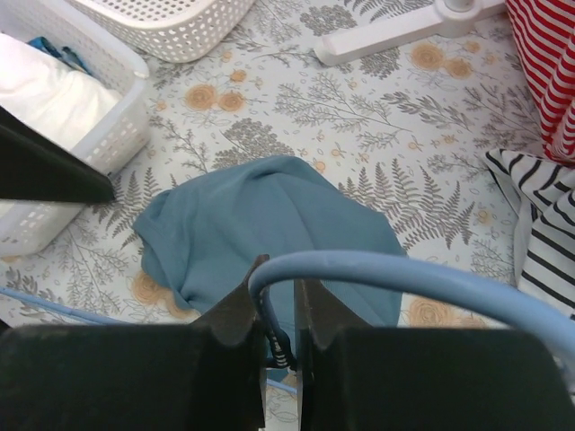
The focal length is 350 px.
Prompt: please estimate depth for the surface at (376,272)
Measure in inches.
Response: ~2.3 in

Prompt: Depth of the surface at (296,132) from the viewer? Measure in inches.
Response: ~16.5 in

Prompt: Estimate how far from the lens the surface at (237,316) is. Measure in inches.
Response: ~3.3 in

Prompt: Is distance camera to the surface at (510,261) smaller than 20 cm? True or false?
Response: false

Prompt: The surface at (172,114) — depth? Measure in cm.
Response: ~43.9 cm

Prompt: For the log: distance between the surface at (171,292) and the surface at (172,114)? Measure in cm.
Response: ~22.0 cm

